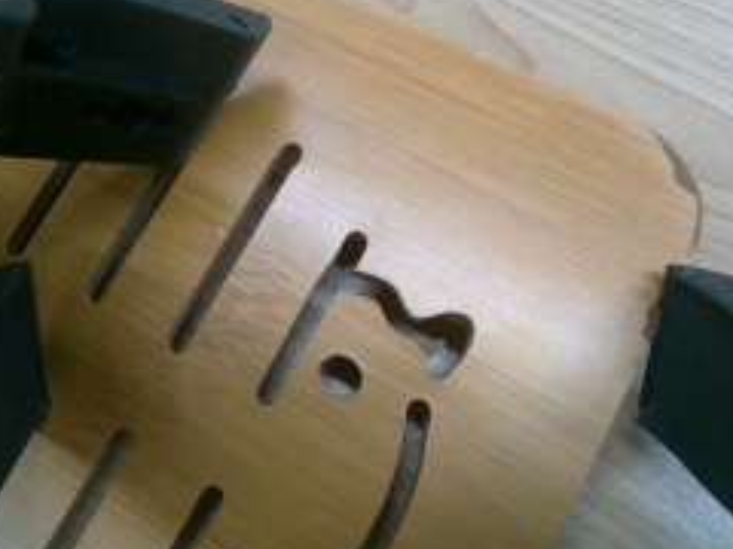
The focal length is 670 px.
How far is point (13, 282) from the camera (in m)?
0.077
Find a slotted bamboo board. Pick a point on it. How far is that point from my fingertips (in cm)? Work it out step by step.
Where the fingertips would meet: pixel (334, 285), depth: about 11.2 cm
Slotted bamboo board: pixel (511, 196), depth: about 8.9 cm
Ahead = object depth - fingertip depth = 8.9 - 11.2 = -2.3 cm
Right of the fingertips: about 2.2 cm
Down from the fingertips: about -1.3 cm
Straight-line distance = sqrt(ahead^2 + right^2 + down^2) = sqrt((-2.3)^2 + 2.2^2 + (-1.3)^2) = 3.4 cm
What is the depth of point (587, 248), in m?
0.086
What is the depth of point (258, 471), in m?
0.083
